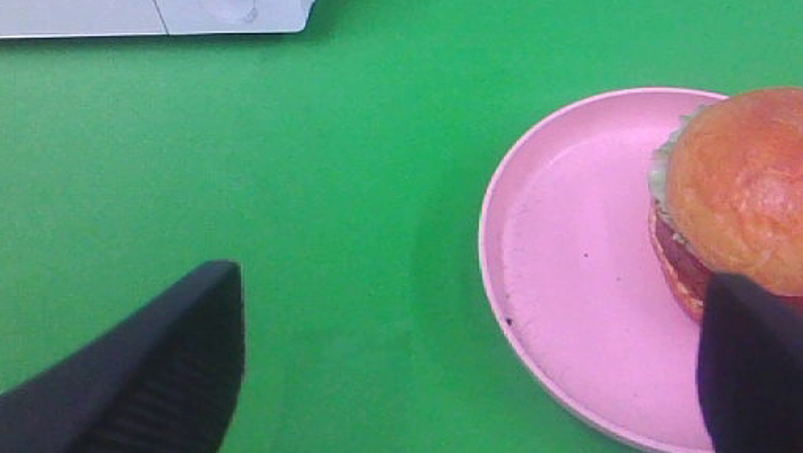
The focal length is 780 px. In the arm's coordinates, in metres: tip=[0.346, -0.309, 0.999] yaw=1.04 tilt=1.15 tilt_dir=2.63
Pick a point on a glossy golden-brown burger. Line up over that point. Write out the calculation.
Glossy golden-brown burger: at (780, 198)
Where the gripper would land: below the image
Offset right in the image ≈ 0.117 m
Offset up in the image ≈ 0.130 m
Image right, in the arm's axes = (cos(yaw), sin(yaw)) = (cos(1.04), sin(1.04)) = (0.506, 0.862)
Image up, in the arm's axes = (-sin(yaw), cos(yaw)) = (-0.862, 0.506)
Move = offset right · image right + offset up · image up = 0.117 · (0.506, 0.862) + 0.130 · (-0.862, 0.506) = (-0.053, 0.167) m
Goal = tip + move = (0.346, -0.309) + (-0.053, 0.167) = (0.293, -0.142) m
Length of the move = √((-0.053)² + 0.167²) = 0.175 m
Already lined up (within 0.02 m)? 0.175 ≥ 0.02, so no
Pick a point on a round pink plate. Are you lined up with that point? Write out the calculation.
Round pink plate: at (581, 271)
Where the gripper would land: below the image
Offset right in the image ≈ 0.049 m
Offset up in the image ≈ 0.159 m
Image right, in the arm's axes = (cos(yaw), sin(yaw)) = (cos(1.04), sin(1.04)) = (0.506, 0.862)
Image up, in the arm's axes = (-sin(yaw), cos(yaw)) = (-0.862, 0.506)
Move = offset right · image right + offset up · image up = 0.049 · (0.506, 0.862) + 0.159 · (-0.862, 0.506) = (-0.112, 0.123) m
Goal = tip + move = (0.346, -0.309) + (-0.112, 0.123) = (0.234, -0.186) m
Length of the move = √((-0.112)² + 0.123²) = 0.166 m
Lined up (within 0.02 m)? 0.166 ≥ 0.02, so no
